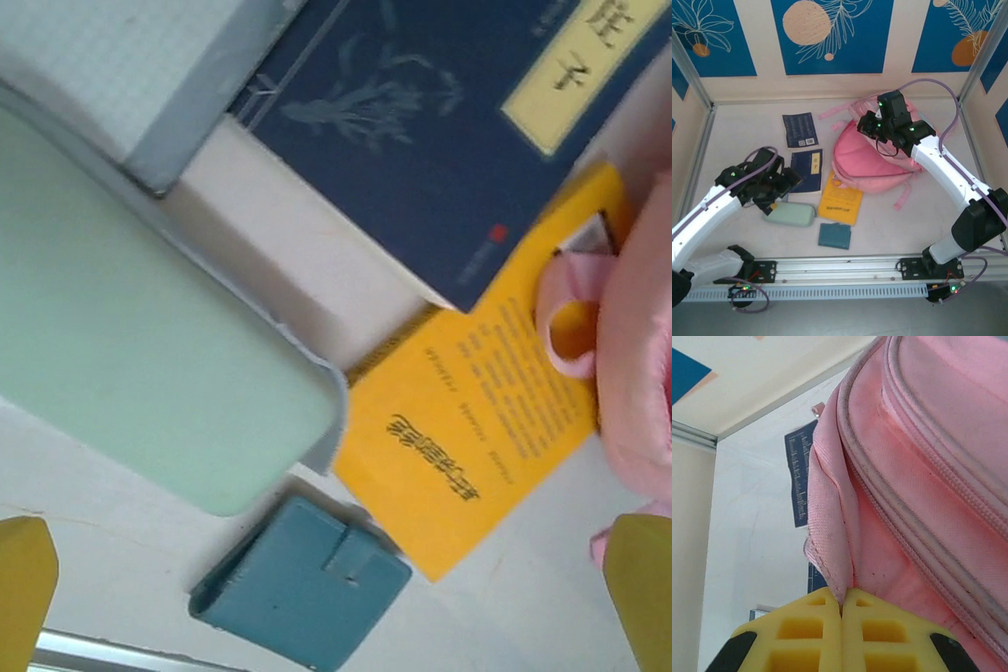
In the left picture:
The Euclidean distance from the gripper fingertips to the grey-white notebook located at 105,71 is 16.2 cm.
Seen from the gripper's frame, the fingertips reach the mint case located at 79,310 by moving 7.5 cm to the left, 0.7 cm up and 8.4 cm forward.
